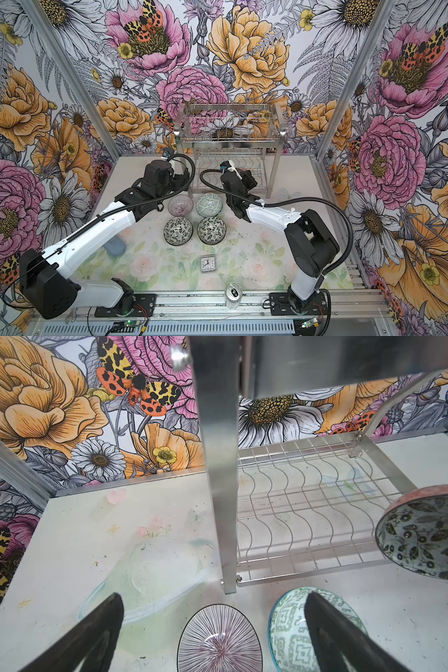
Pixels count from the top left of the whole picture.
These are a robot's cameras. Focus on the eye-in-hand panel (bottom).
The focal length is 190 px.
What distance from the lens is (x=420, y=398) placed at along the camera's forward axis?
505 millimetres

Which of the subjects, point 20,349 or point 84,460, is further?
point 84,460

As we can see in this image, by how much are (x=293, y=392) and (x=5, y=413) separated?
1.863 ft

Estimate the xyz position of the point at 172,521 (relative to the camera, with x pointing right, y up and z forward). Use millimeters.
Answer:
(-122, -38, 437)

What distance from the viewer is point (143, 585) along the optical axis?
362mm

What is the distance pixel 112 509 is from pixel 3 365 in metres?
0.31

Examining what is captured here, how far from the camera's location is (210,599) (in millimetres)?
346

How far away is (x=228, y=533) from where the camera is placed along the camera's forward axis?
0.583ft

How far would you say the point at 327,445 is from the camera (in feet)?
1.58

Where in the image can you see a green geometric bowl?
[290,635]

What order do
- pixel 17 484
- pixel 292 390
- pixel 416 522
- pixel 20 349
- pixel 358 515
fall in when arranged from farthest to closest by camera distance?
pixel 17 484
pixel 358 515
pixel 20 349
pixel 416 522
pixel 292 390

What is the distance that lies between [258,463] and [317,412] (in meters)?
0.18

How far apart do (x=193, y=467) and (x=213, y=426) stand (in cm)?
47.2

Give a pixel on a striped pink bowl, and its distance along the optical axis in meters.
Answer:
(218, 641), 0.301 meters

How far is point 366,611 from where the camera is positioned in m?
0.33

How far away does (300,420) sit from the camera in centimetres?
48.7

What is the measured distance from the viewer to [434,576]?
0.801ft

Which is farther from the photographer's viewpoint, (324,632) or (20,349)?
(20,349)

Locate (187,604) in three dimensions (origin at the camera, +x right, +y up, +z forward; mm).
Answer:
(-68, -169, 342)
